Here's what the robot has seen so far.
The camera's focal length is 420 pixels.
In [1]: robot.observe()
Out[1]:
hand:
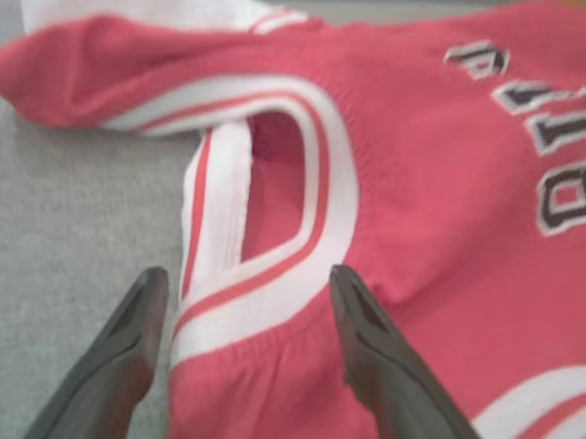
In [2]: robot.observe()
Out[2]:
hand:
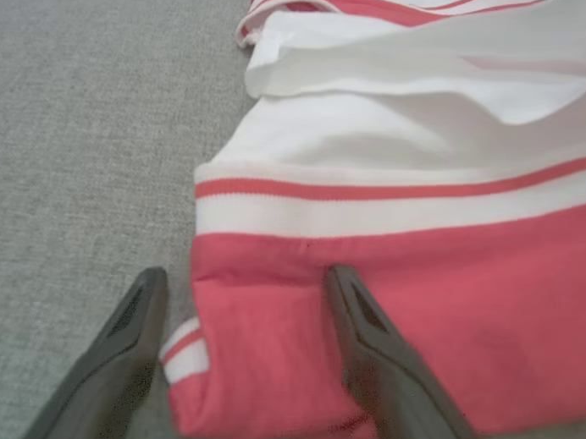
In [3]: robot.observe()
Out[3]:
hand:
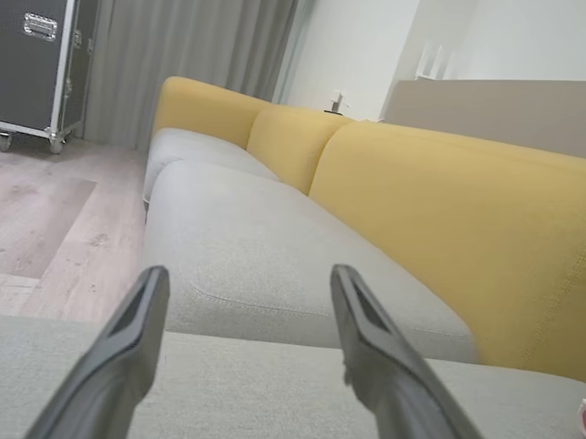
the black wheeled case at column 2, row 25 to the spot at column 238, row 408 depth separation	168.9 centimetres.
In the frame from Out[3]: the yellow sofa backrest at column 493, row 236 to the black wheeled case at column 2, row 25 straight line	242.0 centimetres.
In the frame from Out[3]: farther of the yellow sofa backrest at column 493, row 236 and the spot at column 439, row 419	The yellow sofa backrest at column 493, row 236.
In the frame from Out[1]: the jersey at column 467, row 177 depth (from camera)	13.6 centimetres.
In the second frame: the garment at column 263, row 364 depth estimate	8.3 centimetres.
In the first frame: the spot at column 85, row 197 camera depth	13.0 centimetres.
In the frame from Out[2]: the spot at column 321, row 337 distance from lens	9.2 centimetres.
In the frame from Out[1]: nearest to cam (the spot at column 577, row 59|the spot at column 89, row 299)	The spot at column 89, row 299.
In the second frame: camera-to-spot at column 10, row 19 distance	16.8 centimetres.
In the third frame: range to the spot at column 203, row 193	103.8 centimetres.
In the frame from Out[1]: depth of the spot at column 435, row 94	15.1 centimetres.
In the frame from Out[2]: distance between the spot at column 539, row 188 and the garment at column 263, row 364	9.0 centimetres.
